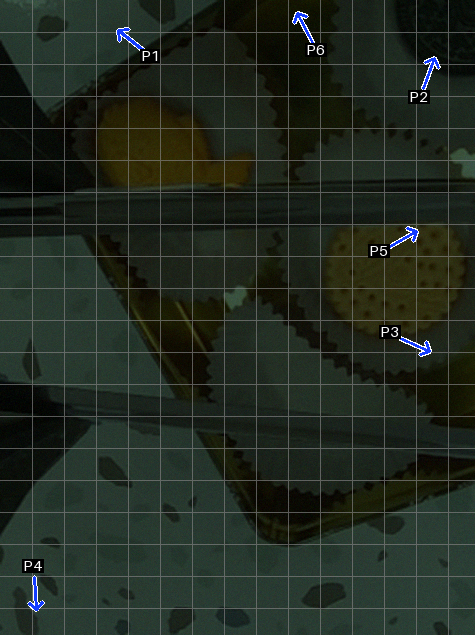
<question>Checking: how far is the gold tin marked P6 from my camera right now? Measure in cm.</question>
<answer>about 24.7 cm</answer>
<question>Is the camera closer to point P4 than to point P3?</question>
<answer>nope</answer>
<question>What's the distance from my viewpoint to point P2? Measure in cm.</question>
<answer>about 23.3 cm</answer>
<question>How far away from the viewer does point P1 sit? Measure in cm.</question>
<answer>about 26.4 cm</answer>
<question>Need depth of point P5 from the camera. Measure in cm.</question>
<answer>about 25.0 cm</answer>
